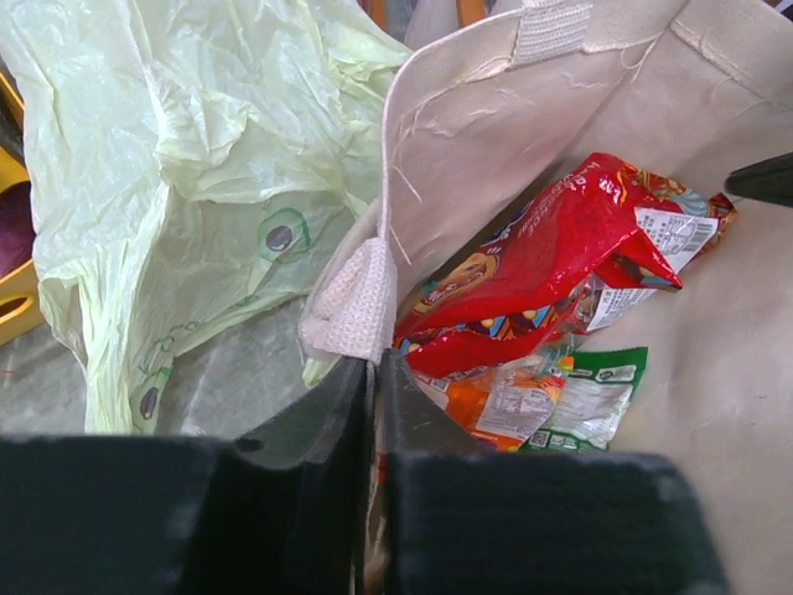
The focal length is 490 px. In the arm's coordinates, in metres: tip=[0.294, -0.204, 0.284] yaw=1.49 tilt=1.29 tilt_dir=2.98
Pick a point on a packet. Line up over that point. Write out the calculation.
Packet: pixel (604, 378)
Spot straight below the gripper: (375, 358)
Error right in the image ≈ 0.213 m
Error up in the image ≈ 0.047 m (measured parallel to the ground, though from here the point appears below the landing spot)
Image right, in the arm's axes = (cos(yaw), sin(yaw)) = (cos(1.49), sin(1.49)) = (0.081, 0.997)
Image up, in the arm's axes = (-sin(yaw), cos(yaw)) = (-0.997, 0.081)
Move = error right * image right + error up * image up = 0.213 * (0.081, 0.997) + 0.047 * (-0.997, 0.081) = (-0.030, 0.216) m
Target = tip + move = (0.294, -0.204) + (-0.030, 0.216) = (0.264, 0.012) m
Length of the move = sqrt((-0.030)^2 + 0.216^2) = 0.218 m
Lined up before the move (within 0.02 m)? 0.218 >= 0.02, so no
